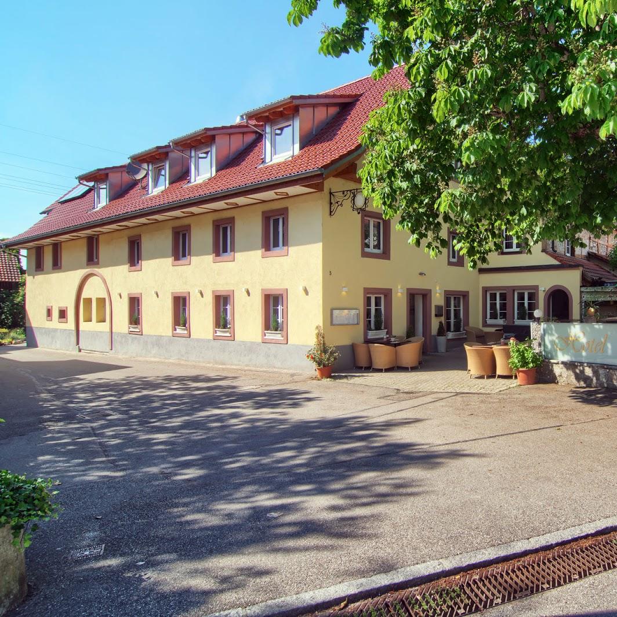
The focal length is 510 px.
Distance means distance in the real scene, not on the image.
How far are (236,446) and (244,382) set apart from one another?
5928 millimetres

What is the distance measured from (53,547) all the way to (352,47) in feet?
23.8

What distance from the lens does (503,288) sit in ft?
72.7

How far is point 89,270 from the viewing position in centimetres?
2259

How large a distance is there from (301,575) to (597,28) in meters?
7.00

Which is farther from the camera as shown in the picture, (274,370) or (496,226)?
(274,370)

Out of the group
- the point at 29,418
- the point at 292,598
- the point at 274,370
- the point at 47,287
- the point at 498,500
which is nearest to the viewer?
the point at 292,598

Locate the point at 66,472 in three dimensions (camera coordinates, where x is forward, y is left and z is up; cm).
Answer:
(595, 283, -192)

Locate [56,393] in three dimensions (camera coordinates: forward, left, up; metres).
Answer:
(11.95, 5.92, -2.00)

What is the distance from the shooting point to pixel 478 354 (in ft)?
40.7

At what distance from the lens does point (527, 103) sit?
20.3 feet

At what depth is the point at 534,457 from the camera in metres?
6.07

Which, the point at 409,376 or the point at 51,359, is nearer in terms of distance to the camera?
the point at 409,376

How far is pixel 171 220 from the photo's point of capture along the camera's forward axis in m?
18.4

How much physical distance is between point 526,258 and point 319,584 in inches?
832

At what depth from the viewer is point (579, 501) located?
4.71 metres

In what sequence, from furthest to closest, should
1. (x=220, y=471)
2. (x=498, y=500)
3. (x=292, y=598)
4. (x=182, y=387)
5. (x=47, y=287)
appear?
1. (x=47, y=287)
2. (x=182, y=387)
3. (x=220, y=471)
4. (x=498, y=500)
5. (x=292, y=598)

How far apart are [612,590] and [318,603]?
1963mm

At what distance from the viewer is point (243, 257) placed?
15844 mm

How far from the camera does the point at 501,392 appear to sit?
10586 mm

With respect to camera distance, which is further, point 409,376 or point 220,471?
point 409,376

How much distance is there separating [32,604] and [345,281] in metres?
12.0

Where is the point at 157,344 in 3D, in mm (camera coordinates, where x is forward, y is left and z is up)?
(19062, 5666, -1359)
